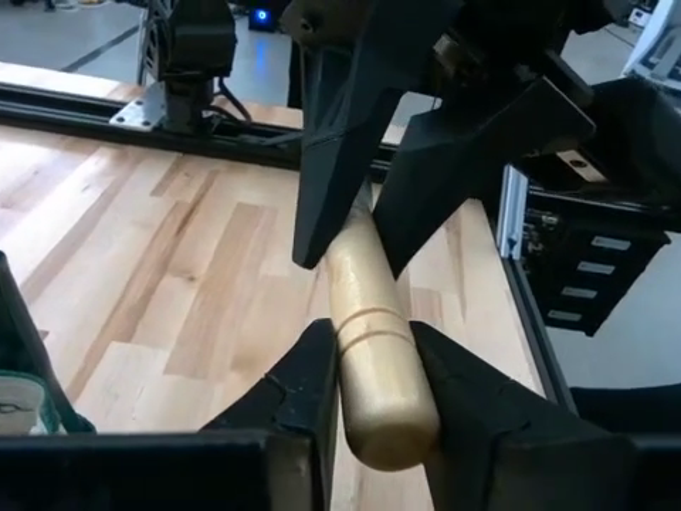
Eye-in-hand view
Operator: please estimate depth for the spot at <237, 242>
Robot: Approx. 0.424 m.
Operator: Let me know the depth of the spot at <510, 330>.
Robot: Approx. 0.387 m.
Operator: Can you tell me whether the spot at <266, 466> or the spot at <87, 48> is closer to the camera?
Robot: The spot at <266, 466>.
